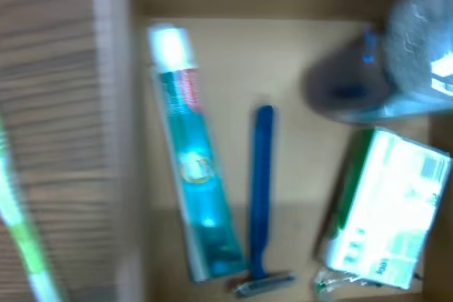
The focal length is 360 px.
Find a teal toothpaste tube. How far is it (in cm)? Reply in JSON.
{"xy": [195, 179], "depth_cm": 20.4}
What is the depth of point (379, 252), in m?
0.212
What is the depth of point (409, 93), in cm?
13.2
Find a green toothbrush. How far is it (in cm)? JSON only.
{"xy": [11, 223], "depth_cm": 20.9}
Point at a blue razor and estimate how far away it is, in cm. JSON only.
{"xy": [261, 191], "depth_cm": 22.5}
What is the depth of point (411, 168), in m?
0.209
